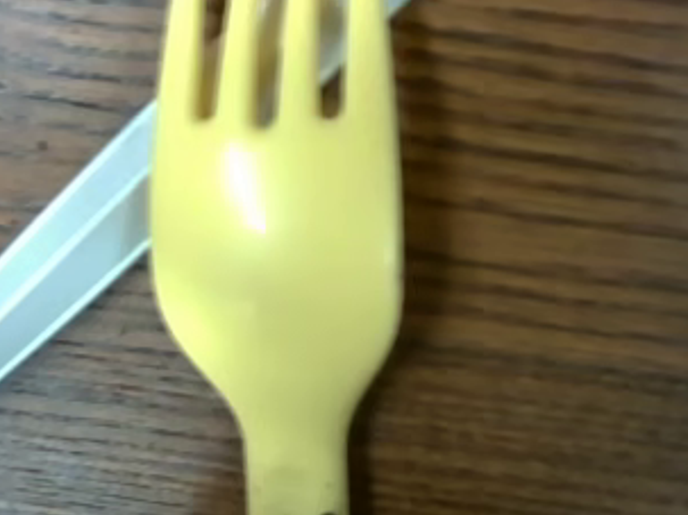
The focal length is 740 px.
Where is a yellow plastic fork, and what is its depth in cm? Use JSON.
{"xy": [275, 193], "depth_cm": 7.2}
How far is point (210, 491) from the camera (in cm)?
9.6
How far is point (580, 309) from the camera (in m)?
0.085
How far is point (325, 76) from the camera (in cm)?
7.3
